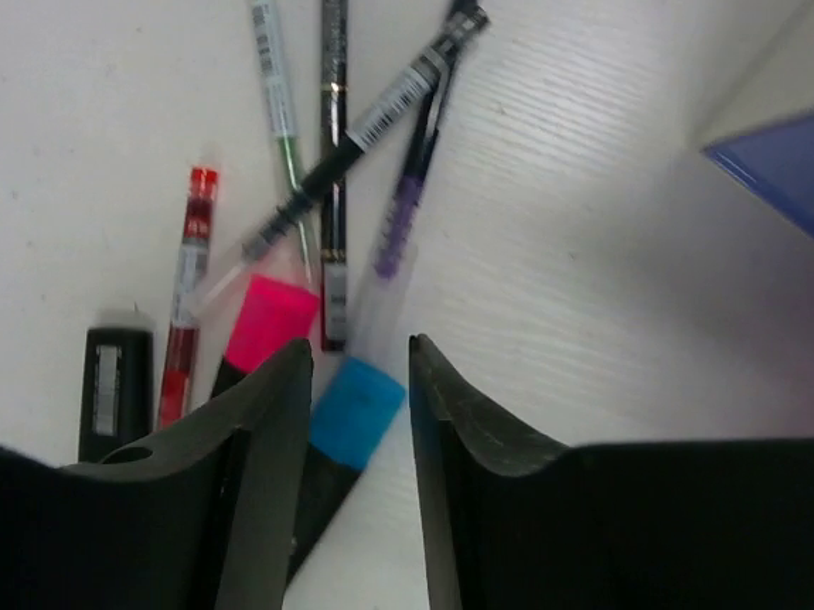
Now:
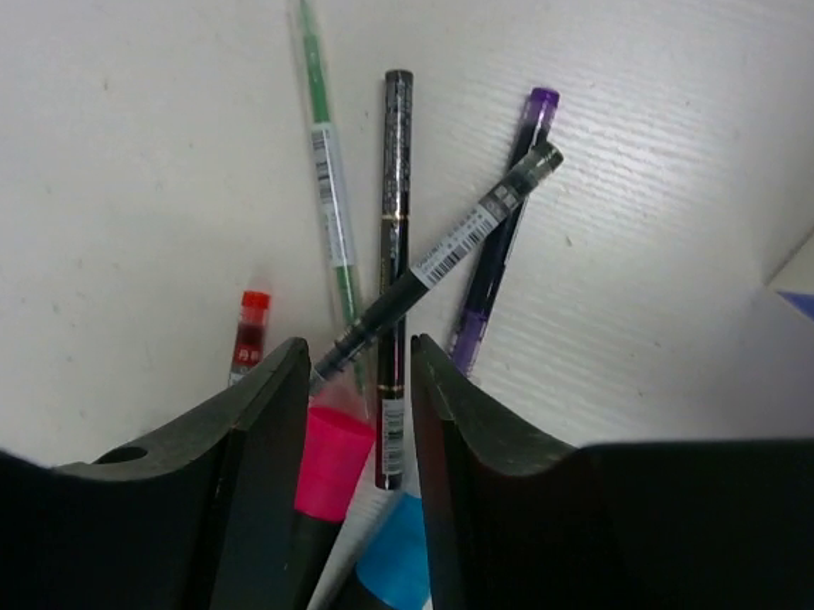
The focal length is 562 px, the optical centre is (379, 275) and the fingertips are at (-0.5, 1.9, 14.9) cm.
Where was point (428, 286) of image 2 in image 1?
[363, 149]
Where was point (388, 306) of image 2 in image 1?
[327, 169]
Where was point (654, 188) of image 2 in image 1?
[582, 56]
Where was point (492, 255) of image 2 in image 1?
[425, 121]
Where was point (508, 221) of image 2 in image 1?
[440, 86]
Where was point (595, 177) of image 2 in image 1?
[525, 47]
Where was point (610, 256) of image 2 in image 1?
[540, 123]
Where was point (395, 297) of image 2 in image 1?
[333, 161]
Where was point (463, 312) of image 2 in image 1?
[399, 177]
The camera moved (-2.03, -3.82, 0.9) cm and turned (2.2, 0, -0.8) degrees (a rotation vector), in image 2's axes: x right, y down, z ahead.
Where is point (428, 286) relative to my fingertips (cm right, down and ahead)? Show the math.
Same point in image 1: (363, 149)
Lens distortion: small
Corrected for the turn = (363, 149) rotated by (-2.2, 0, 0.8) degrees = (365, 171)
Shift in y = 171 - 286 = -115 px
Pixels from centre = 171 - 275 = -104 px
Depth = (focal length * move down - pixels from centre * move ahead) / shift = (562 * (-3.82) - (-104) * 0.9) / (-115) = (-2146.84 - (-93.6)) / (-115) = -2053.24 / (-115) = 17.9 cm
Right of the camera = (x - centre x) * depth / focal length = (428 - 379) * 17.9 / 562 = 1.6 cm
Down from the camera = (y - centre y) * depth / focal length = (286 - 275) * 17.9 / 562 = 0.4 cm
Offset = (right, down, depth) - fingertips = (1.6, 0.4, 17.9) - (-0.5, 1.9, 14.9) = (2.1, -1.5, 3.0) cm
Between the fingers? no
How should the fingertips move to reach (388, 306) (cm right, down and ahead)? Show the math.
Same point in image 1: (327, 169)
Lens distortion: small
Corrected for the turn = (327, 169) rotated by (-2.2, 0, 0.8) degrees = (329, 190)
Shift in y = 190 - 306 = -116 px
Pixels from centre = 190 - 275 = -85 px
Depth = (focal length * move down - pixels from centre * move ahead) / shift = (562 * (-3.82) - (-85) * 0.9) / (-116) = (-2146.84 - (-76.5)) / (-116) = -2070.34 / (-116) = 17.8 cm
Right of the camera = (x - centre x) * depth / focal length = (388 - 379) * 17.8 / 562 = 0.3 cm
Down from the camera = (y - centre y) * depth / focal length = (306 - 275) * 17.8 / 562 = 1.0 cm
Offset = (right, down, depth) - fingertips = (0.3, 1.0, 17.8) - (-0.5, 1.9, 14.9) = (0.8, -0.9, 2.9) cm
Between the fingers? no
